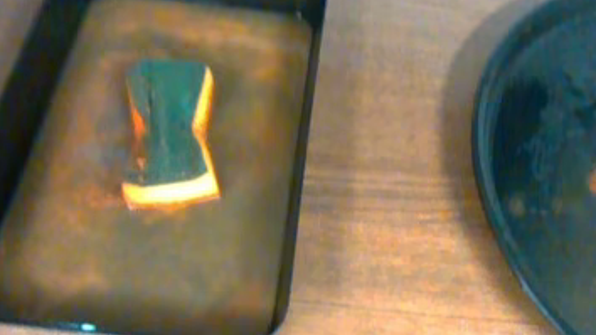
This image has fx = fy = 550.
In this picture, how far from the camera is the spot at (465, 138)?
0.384 m.
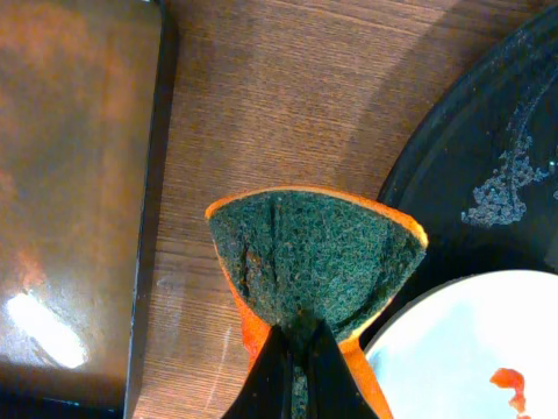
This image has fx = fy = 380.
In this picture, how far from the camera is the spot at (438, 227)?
0.213 m.
